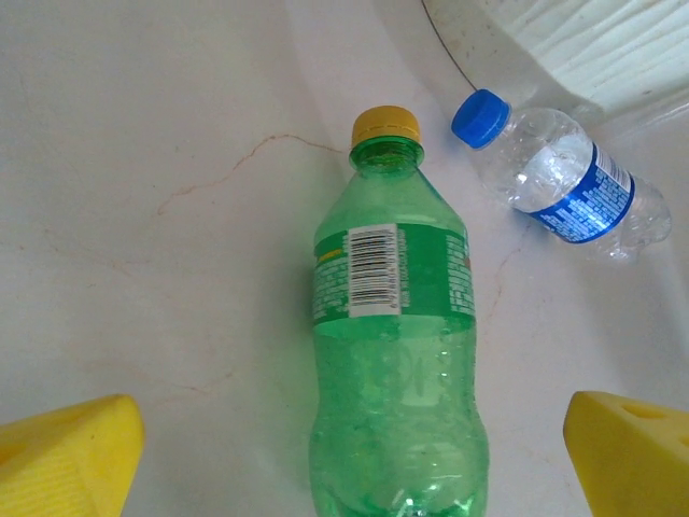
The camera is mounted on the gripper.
Prompt: If the green bottle seen at (393, 355) is towed to the left on screen, is it being pulled toward the blue-capped bottle seen at (560, 178)? Format: JSON
Response: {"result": "no"}

Prompt: To pass between the green bottle seen at (393, 355) and the blue-capped bottle seen at (560, 178) without going around either, which side of the green bottle seen at (393, 355) should the fingers skim past, right or left? Format: JSON
Response: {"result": "right"}

Prompt: In a re-render with exponential distance fog, which would show stronger contrast, the blue-capped bottle seen at (560, 178) or the green bottle seen at (393, 355)? Format: JSON
Response: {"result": "the green bottle"}

